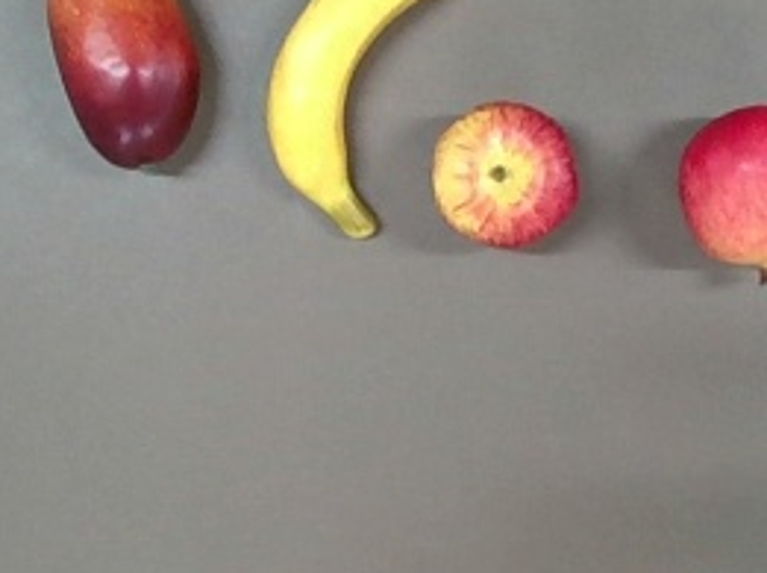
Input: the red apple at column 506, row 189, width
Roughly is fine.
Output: 0.07 m.
